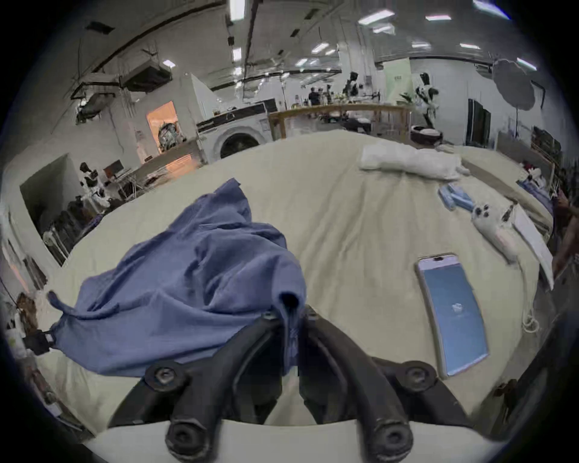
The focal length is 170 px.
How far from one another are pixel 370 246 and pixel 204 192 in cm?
49.4

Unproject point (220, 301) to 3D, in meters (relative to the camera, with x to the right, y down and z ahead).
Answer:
(-0.064, 0.065, 0.143)

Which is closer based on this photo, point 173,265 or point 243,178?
point 173,265

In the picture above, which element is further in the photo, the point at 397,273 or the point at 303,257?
the point at 303,257

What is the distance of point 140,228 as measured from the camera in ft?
1.38

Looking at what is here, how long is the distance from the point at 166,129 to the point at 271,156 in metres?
1.41

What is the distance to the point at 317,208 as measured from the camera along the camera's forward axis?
310mm

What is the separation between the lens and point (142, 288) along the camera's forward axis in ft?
0.62

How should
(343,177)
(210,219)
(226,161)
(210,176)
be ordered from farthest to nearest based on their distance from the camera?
(226,161) → (210,176) → (343,177) → (210,219)

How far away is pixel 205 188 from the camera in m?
0.52

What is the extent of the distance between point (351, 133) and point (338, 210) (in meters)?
0.75

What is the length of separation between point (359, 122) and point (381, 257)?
431.9 cm

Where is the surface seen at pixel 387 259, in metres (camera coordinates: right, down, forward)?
(0.130, 0.036, 0.202)

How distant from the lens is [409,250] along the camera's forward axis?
0.666 feet

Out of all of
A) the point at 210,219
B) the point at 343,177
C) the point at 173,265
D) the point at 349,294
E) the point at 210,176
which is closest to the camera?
the point at 349,294

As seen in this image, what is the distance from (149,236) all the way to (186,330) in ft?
1.22

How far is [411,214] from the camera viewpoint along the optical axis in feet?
0.82

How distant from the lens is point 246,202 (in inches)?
13.61

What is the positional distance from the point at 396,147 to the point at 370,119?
4.42m

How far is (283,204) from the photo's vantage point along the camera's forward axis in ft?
1.12

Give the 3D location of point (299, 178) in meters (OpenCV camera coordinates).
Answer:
(0.027, -0.134, 0.421)

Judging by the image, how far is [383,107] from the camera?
1314mm

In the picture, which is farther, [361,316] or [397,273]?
[397,273]
